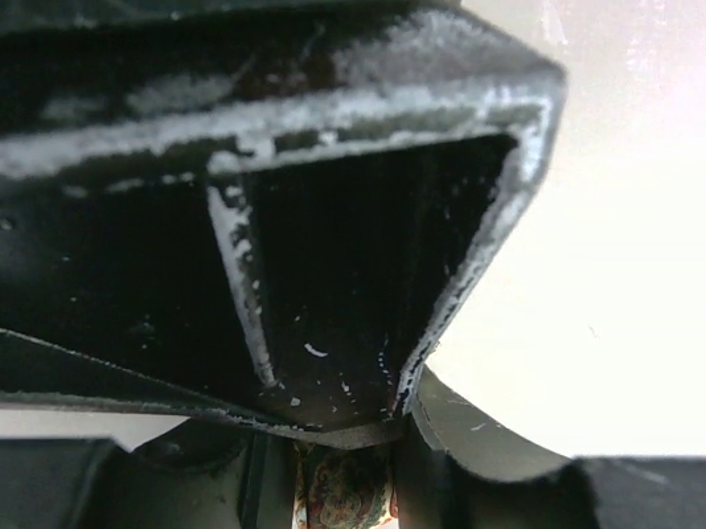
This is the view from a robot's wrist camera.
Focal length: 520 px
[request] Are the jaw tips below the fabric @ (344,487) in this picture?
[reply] no
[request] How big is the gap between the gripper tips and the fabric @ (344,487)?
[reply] 4.2 centimetres
